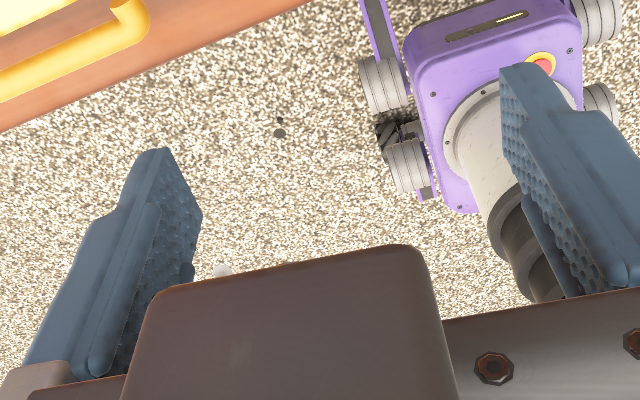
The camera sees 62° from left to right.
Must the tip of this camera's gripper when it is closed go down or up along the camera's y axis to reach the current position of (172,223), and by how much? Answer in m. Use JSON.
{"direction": "down", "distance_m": 0.022}

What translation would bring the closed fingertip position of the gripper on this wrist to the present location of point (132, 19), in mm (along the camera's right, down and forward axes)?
(-66, -43, 16)

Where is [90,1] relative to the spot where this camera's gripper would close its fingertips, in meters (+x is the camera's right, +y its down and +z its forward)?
(-0.125, -0.088, 0.120)

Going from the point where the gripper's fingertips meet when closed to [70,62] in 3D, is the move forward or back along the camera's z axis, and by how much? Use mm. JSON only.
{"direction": "forward", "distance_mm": 25}

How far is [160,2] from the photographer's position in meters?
0.280

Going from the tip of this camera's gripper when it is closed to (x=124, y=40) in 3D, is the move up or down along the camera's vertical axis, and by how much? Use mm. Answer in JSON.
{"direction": "up", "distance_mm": 38}

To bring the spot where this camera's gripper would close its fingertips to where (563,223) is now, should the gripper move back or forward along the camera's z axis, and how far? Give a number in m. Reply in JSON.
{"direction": "back", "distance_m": 0.044}

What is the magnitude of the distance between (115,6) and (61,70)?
0.108ft

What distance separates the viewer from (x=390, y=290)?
0.051 metres

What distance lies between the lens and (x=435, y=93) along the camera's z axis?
2.446 feet

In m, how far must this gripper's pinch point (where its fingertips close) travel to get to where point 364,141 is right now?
1.139

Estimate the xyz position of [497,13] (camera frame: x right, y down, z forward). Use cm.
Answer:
(24.9, -26.1, 74.5)

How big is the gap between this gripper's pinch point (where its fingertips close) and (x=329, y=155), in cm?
115.4

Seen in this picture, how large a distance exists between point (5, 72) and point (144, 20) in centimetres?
5.6

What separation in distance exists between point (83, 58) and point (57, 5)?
0.019 meters

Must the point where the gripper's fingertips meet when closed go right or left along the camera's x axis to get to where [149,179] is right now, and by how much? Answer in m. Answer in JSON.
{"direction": "left", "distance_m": 0.051}

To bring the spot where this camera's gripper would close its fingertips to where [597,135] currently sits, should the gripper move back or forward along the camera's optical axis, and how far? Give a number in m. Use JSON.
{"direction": "back", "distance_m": 0.048}

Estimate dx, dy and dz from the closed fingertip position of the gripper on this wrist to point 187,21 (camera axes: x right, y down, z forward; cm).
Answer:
(-7.7, -8.1, 13.0)

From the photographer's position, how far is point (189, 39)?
0.965 feet

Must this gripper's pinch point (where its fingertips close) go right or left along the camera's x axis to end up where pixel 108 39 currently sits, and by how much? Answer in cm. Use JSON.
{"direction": "left", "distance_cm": 7.6}
